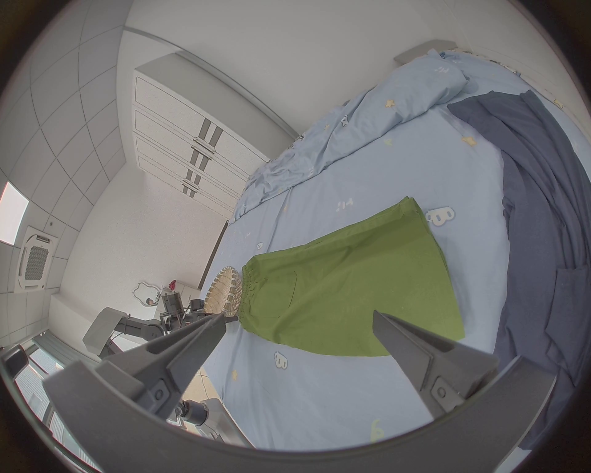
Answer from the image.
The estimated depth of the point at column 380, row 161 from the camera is 0.369 m.
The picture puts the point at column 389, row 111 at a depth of 0.357 m.
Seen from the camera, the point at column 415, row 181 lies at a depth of 0.269 m.
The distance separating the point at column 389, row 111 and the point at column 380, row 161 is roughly 0.185 m.
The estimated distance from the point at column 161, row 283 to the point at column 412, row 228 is 3.781 m.
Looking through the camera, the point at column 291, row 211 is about 0.600 m away.
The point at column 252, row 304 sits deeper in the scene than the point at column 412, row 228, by 0.189 m.
